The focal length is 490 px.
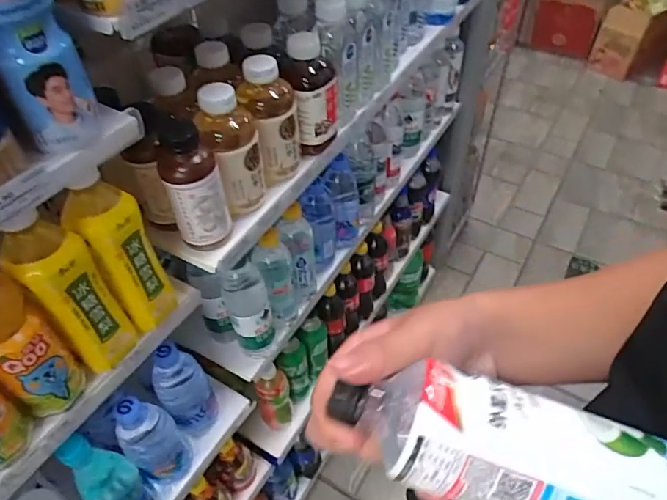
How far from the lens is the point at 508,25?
1402 mm

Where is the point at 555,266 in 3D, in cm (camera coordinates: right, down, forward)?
(87.7, 6.5, 194.1)

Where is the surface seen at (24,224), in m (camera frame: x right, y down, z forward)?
(-0.255, -0.021, 0.405)

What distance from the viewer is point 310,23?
2.334 ft

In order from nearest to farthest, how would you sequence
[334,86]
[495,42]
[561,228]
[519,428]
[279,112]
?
[519,428] < [279,112] < [334,86] < [495,42] < [561,228]

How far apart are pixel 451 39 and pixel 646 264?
2.925 feet

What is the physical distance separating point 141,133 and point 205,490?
26.85 inches

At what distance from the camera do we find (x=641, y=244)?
195.9cm

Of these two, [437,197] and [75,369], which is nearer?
[75,369]

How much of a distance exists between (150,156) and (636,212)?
6.897ft

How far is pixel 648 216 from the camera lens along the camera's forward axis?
6.712ft

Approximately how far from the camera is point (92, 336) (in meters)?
0.490

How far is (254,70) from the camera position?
570mm

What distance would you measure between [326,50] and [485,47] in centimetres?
85.1

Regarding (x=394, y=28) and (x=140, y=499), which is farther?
(x=394, y=28)

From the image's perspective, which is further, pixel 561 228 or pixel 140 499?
pixel 561 228

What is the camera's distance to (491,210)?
2.101m

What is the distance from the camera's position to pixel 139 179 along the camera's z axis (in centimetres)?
55.4

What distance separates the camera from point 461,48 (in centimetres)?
118.3

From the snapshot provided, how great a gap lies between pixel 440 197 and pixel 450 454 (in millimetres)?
1288

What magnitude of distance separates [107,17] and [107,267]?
229 mm

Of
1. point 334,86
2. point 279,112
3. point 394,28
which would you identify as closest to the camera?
point 279,112

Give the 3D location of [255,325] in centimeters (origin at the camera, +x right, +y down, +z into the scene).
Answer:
(-11.5, 11.3, 72.9)
